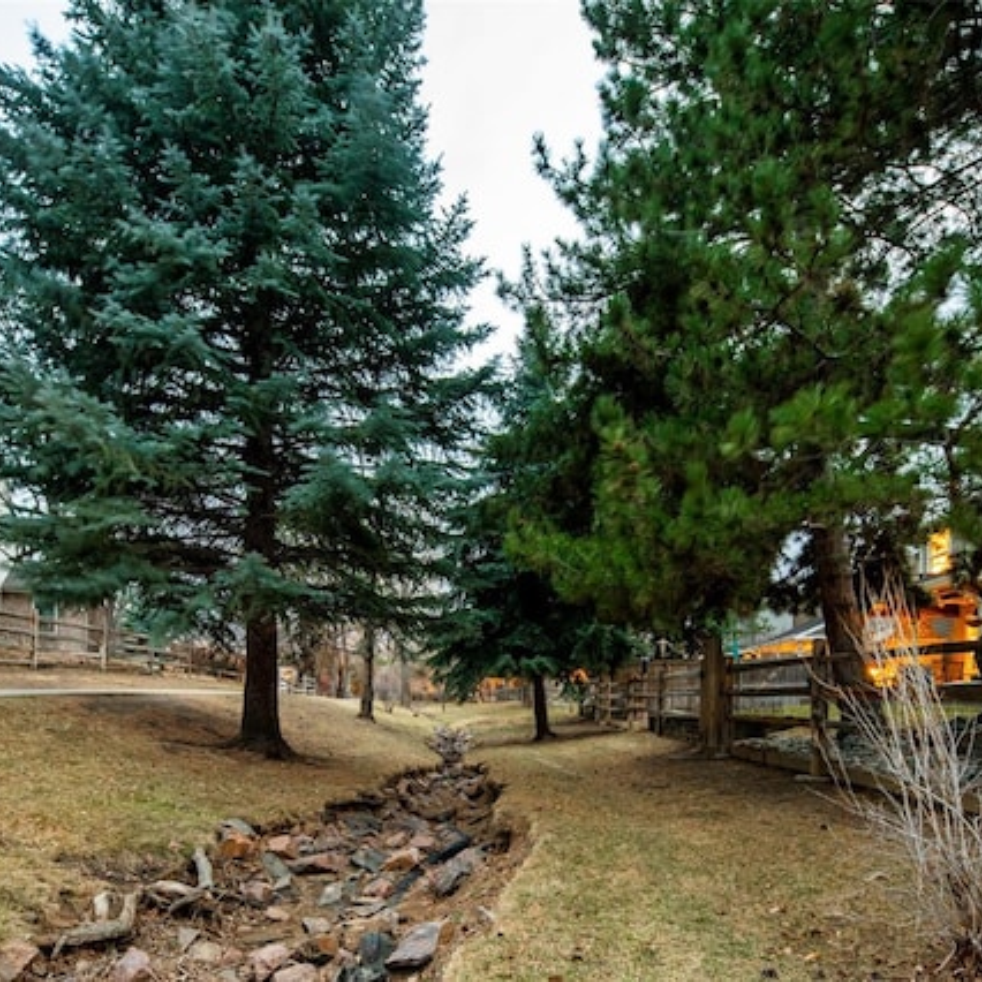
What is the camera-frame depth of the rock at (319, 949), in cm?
400.4
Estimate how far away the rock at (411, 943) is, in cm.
363.9
